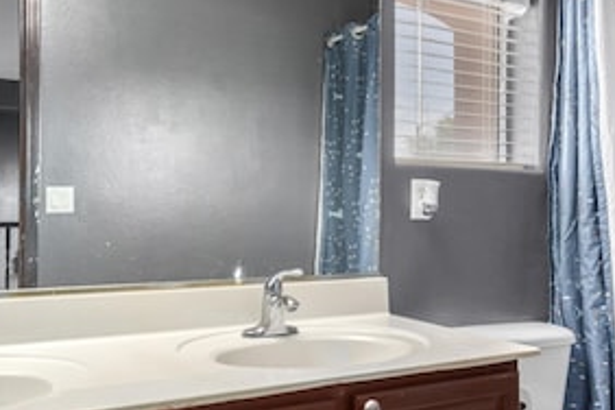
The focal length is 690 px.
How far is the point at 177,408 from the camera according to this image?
1.06 metres

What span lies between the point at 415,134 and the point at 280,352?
812 millimetres

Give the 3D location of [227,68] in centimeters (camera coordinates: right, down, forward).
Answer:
(-20, -34, 167)

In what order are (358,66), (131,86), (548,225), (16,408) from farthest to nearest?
(548,225)
(358,66)
(131,86)
(16,408)

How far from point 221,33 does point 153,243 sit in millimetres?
537

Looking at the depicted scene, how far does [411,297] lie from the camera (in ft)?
6.49

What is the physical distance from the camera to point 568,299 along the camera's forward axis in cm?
217

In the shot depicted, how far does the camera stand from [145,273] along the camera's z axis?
5.07 feet

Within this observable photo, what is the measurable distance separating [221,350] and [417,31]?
1.12m

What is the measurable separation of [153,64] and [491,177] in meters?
1.11

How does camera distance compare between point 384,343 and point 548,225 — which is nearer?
point 384,343

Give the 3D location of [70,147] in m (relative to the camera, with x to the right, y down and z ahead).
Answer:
(-0.52, -0.13, 1.47)

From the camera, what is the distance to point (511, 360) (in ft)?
4.81

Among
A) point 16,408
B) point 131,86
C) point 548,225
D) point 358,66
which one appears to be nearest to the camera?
point 16,408

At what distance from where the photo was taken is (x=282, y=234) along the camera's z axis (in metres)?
1.74

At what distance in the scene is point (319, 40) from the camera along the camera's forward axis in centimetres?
182

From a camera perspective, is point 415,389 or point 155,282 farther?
point 155,282

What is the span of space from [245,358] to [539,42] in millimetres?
1454

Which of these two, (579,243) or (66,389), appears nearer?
(66,389)

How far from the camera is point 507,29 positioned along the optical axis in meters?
2.24

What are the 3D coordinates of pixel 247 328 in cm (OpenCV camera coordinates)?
(-14, 29, 162)

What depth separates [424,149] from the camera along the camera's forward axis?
2.03 m

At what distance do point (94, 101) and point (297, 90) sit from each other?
53 centimetres
